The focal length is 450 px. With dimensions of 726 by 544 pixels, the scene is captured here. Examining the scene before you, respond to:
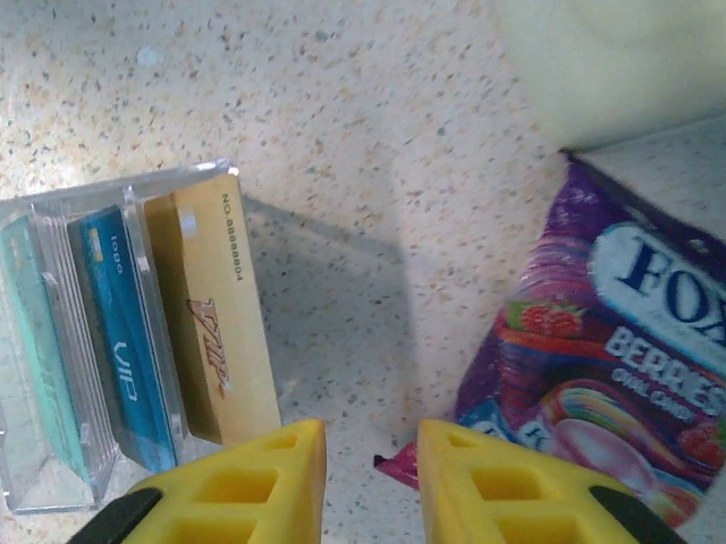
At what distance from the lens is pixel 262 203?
0.186 metres

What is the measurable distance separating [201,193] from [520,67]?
135mm

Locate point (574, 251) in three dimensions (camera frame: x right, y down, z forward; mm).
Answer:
(78, -10, 165)

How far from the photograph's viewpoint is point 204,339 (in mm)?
141

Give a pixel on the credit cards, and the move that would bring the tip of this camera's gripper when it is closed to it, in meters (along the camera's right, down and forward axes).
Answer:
(115,341), offset (-0.087, -0.012, 0.058)

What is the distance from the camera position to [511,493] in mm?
71

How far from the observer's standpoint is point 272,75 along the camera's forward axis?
0.594ft

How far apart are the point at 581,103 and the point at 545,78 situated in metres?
0.020

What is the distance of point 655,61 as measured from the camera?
0.115m

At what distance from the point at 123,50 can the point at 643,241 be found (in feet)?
0.715

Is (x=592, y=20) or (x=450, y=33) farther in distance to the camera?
(x=450, y=33)

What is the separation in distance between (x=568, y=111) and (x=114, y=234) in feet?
0.526

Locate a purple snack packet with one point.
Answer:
(601, 353)

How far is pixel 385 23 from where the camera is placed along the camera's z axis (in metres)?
0.181

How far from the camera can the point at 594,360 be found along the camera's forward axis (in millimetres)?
164

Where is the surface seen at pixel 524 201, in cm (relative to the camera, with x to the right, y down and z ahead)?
(6.9, -3.2, 19.0)

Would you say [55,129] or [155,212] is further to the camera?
[55,129]

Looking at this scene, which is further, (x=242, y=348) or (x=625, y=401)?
(x=625, y=401)

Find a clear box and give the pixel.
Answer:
(103, 196)

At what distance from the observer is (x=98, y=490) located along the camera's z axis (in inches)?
5.79
